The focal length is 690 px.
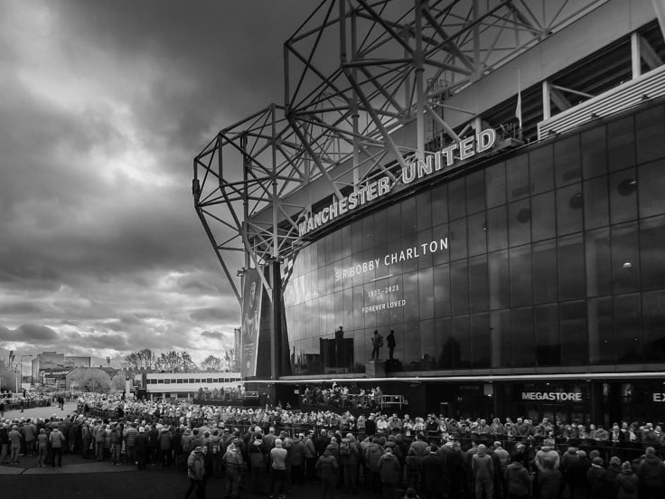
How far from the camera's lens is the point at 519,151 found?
36823mm

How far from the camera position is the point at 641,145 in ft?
98.1

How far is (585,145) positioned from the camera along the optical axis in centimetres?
3274

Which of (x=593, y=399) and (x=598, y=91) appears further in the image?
(x=598, y=91)

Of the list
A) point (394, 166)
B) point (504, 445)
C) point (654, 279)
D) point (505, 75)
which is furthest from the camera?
point (394, 166)

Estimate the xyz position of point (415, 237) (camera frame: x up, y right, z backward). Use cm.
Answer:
(83, 557, -4587)

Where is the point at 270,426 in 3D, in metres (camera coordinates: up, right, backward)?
(-8.70, -3.02, -34.31)

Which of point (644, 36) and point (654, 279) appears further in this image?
point (644, 36)

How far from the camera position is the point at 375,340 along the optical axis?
49.0 meters

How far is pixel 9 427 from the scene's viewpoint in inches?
1403

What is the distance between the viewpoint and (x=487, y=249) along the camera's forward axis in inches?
1529

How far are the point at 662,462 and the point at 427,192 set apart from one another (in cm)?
2953

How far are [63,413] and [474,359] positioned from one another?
2053 inches

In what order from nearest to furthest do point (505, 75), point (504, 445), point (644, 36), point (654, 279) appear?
point (504, 445)
point (654, 279)
point (644, 36)
point (505, 75)

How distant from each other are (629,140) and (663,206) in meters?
3.65

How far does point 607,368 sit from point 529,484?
16.3 m

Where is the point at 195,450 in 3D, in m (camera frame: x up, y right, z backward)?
(-5.93, -4.02, -20.65)

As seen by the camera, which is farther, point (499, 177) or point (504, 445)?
point (499, 177)

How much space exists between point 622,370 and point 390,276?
2051 centimetres

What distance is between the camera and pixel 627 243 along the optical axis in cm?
3037

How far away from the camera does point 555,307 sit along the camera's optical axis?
3400 cm

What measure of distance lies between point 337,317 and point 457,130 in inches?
695

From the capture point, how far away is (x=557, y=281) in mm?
33995
